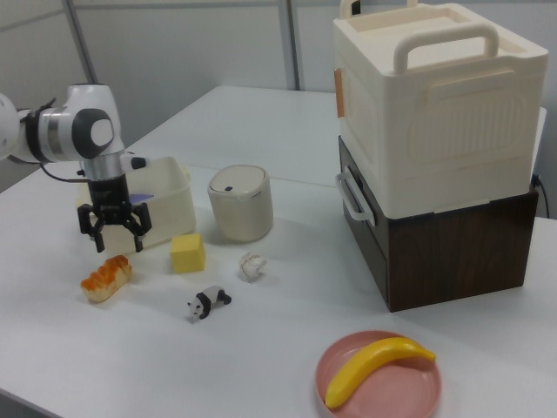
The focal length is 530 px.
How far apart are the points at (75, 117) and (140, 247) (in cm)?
31.8
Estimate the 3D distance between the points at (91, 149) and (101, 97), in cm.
11.6
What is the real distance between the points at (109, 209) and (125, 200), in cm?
4.2
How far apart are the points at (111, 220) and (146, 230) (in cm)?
7.6
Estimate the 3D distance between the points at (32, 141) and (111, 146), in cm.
14.8
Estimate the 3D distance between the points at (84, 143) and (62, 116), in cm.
5.9
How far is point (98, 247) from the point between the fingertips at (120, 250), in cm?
4.5
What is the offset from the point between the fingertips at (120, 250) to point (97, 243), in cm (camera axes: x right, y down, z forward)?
-4.5, -1.6, -1.1
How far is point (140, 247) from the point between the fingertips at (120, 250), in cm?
5.1
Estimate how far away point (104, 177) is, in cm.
102.5
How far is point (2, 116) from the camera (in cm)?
69.5
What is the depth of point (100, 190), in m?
1.040
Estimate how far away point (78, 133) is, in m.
0.905
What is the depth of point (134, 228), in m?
1.088
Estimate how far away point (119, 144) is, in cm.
103.9
